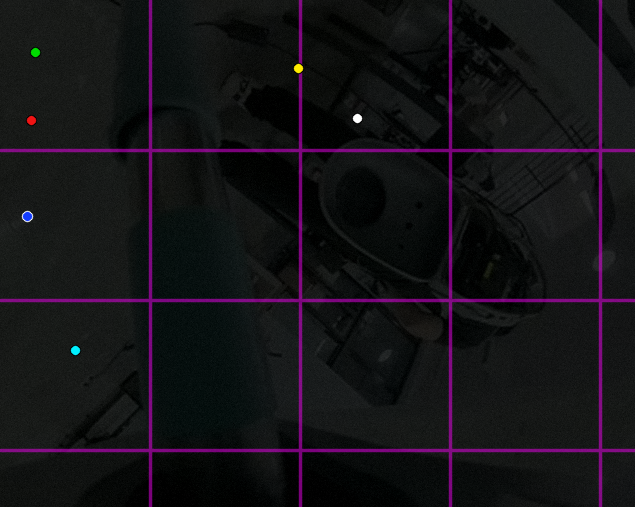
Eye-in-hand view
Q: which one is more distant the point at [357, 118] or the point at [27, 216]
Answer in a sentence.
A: The point at [357, 118] is deeper.
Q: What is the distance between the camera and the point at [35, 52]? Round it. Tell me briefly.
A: Close to 33 cm.
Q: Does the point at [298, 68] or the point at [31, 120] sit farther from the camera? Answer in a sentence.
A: The point at [298, 68] is further away.
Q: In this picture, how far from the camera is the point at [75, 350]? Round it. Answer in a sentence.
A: The camera is 129 cm from the point at [75, 350].
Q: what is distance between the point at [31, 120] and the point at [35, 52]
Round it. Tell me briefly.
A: Looks like 15 cm.
